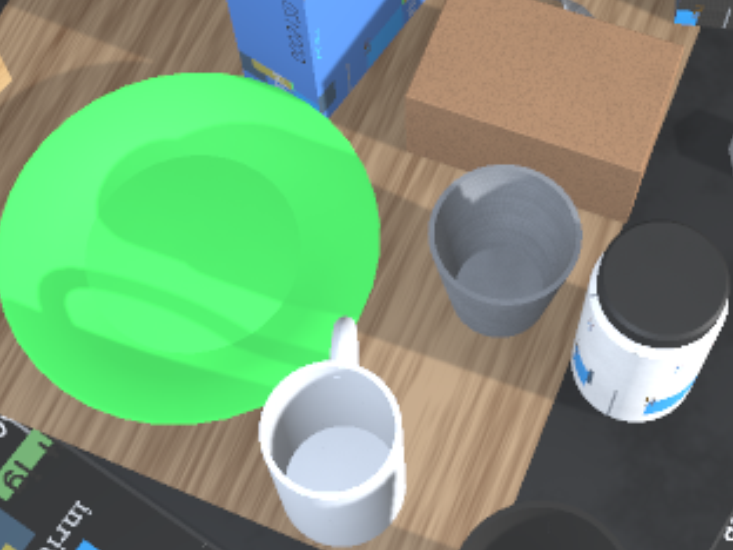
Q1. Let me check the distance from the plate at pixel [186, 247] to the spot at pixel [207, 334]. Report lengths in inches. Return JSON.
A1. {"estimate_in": 2.1}

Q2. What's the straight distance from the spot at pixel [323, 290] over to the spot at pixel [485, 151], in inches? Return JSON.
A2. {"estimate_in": 4.6}

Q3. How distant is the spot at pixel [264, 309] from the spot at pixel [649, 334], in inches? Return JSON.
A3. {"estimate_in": 9.2}

